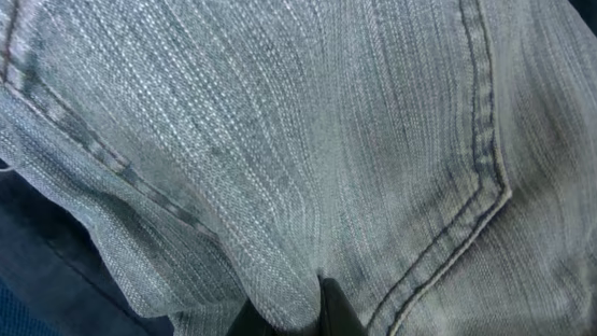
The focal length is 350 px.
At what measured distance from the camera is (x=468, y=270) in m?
0.15

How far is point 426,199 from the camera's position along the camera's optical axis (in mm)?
137

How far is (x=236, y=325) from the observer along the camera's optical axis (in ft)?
0.21

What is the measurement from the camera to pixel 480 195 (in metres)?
0.14

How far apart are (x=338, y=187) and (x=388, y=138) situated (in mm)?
25

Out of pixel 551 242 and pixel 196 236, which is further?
pixel 551 242

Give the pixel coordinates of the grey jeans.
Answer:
(316, 136)

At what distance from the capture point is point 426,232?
0.14 metres

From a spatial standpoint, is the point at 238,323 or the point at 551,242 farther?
the point at 551,242

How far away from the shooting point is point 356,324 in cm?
6.7

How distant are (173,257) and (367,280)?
0.242 ft

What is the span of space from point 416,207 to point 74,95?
11.8cm

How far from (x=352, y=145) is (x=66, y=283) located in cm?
10.1

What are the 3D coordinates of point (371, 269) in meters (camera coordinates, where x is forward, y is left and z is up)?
(0.134, -0.028, -0.039)

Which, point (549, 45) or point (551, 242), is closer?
point (549, 45)

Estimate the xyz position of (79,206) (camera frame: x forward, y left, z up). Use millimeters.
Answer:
(94, 59, -10)

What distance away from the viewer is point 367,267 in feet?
0.44

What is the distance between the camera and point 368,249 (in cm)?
13.1
